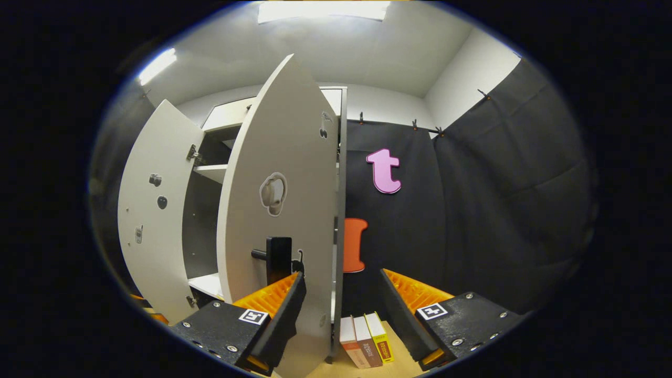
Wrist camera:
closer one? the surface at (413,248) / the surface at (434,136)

surface at (413,248)

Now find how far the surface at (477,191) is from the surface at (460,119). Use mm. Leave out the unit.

515

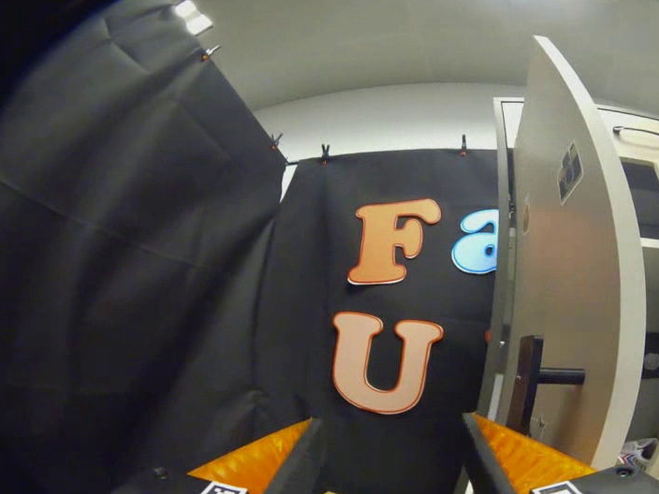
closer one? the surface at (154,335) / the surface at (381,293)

surface at (154,335)

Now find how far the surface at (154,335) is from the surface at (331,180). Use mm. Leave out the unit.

784

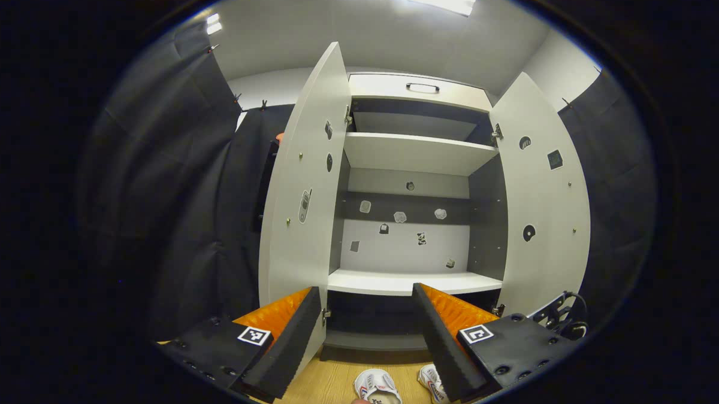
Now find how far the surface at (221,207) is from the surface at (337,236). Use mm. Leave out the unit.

645

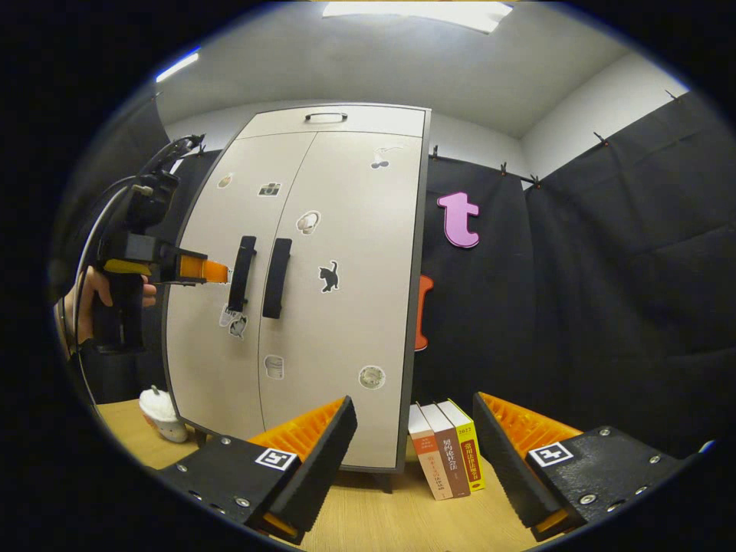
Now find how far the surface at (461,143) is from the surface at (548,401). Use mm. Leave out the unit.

2168

